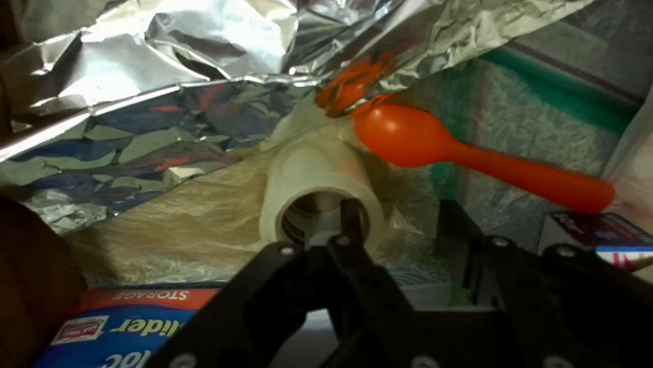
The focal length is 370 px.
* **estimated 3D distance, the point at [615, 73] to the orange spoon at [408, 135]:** 4in
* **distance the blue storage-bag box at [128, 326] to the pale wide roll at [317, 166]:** 5in
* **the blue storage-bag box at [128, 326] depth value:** 8in
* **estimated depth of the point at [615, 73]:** 8in
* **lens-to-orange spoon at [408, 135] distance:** 8in
